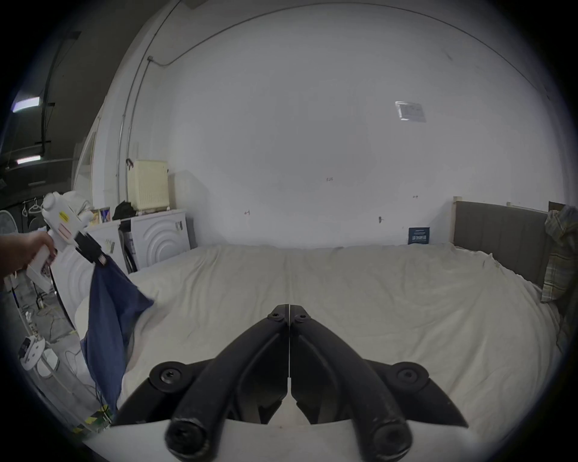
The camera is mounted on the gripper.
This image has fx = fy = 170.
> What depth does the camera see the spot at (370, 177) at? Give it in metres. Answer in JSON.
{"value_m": 1.01}
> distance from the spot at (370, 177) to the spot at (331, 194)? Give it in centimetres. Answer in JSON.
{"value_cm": 29}
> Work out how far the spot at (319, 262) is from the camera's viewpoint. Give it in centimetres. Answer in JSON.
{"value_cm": 84}
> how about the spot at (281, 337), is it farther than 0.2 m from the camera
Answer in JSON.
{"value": false}
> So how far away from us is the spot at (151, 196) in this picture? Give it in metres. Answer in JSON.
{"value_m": 1.17}
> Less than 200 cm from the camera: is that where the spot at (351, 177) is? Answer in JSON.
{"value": true}
